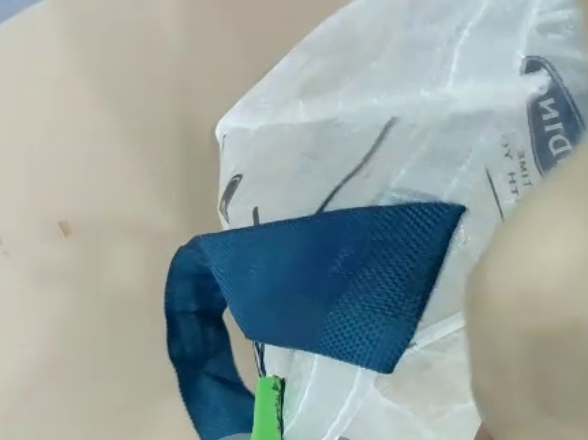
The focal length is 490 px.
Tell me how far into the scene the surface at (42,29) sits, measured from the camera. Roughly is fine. I'd estimate 15 in.
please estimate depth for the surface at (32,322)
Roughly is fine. Close to 14 in.
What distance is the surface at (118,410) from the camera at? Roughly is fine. Estimated at 14 in.
